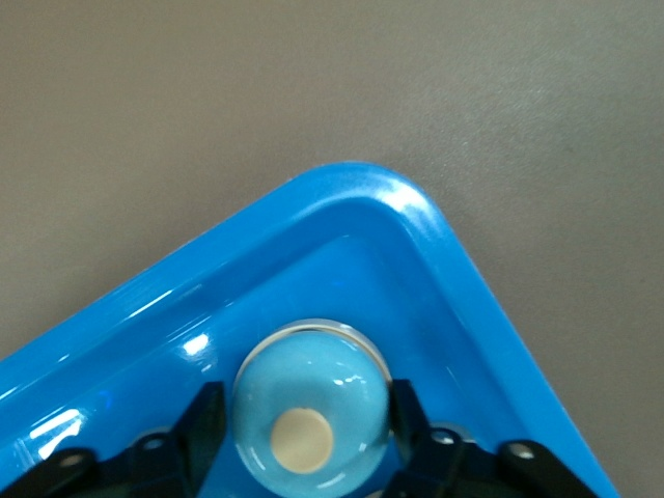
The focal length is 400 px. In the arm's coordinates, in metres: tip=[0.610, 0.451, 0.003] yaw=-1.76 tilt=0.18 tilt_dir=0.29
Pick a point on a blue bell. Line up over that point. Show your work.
Blue bell: at (310, 403)
Spot straight below the gripper: (308, 396)
Error right in the picture ~ 0.006 m
Error up in the picture ~ 0.009 m
Picture right, in the arm's axes = (cos(yaw), sin(yaw)) = (cos(-1.76), sin(-1.76)) = (-0.188, -0.982)
Picture up, in the arm's axes = (-sin(yaw), cos(yaw)) = (0.982, -0.188)
Move = error right * picture right + error up * picture up = 0.006 * (-0.188, -0.982) + 0.009 * (0.982, -0.188) = (0.008, -0.008) m
Goal = tip + move = (0.610, 0.451) + (0.008, -0.008) = (0.618, 0.443) m
Length of the move = sqrt(0.008**2 + (-0.008)**2) = 0.011 m
Lined up to begin with (within 0.02 m)? 0.011 < 0.02, so yes
